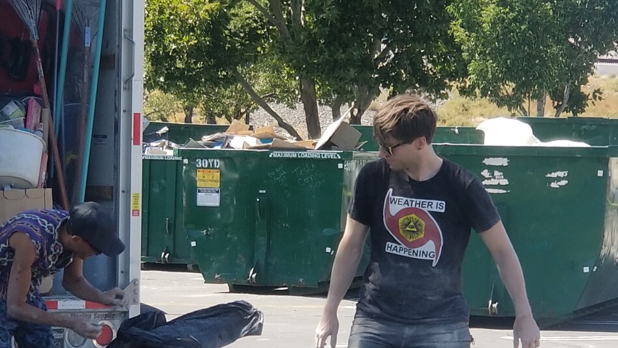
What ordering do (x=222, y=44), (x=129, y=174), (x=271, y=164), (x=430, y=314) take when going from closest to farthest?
1. (x=430, y=314)
2. (x=129, y=174)
3. (x=271, y=164)
4. (x=222, y=44)

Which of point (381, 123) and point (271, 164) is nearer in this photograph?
point (381, 123)

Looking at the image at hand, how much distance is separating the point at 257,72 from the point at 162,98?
17.5 metres

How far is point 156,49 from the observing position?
831 inches

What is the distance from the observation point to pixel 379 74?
70.5 feet

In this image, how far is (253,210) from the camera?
47.9ft

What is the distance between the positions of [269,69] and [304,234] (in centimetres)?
1273

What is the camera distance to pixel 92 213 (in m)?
5.18

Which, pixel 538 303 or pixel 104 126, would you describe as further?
pixel 538 303

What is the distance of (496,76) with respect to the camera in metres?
19.4

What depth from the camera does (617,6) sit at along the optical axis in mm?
18761

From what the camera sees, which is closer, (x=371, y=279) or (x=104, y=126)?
(x=371, y=279)

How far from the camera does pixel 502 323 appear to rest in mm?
12747

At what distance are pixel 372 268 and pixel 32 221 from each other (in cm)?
154

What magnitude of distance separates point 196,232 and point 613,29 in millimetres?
7704

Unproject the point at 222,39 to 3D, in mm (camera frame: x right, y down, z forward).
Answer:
(-1471, -2290, 21544)

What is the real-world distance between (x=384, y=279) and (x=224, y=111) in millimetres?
28125

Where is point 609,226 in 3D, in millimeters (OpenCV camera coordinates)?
(2851, 499, 12070)

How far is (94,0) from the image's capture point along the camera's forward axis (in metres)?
6.47

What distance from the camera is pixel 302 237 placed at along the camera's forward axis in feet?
47.2

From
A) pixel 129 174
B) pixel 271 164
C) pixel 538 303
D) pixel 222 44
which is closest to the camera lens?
pixel 129 174

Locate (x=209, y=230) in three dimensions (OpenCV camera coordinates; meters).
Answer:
(-1.18, 0.67, 14.86)

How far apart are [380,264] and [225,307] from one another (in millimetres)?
1432
